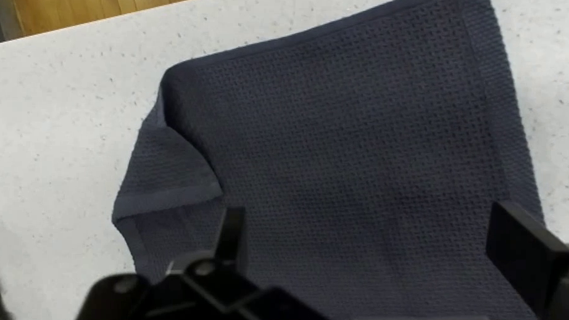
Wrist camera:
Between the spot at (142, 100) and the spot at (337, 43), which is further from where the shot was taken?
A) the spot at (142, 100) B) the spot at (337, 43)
A
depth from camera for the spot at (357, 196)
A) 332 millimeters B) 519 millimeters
A
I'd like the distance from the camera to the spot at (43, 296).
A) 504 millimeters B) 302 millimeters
A
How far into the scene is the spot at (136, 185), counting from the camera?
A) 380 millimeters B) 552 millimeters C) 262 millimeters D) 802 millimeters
A
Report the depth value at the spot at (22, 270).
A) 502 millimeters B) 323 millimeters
A
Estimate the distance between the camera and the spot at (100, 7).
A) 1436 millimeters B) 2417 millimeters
A
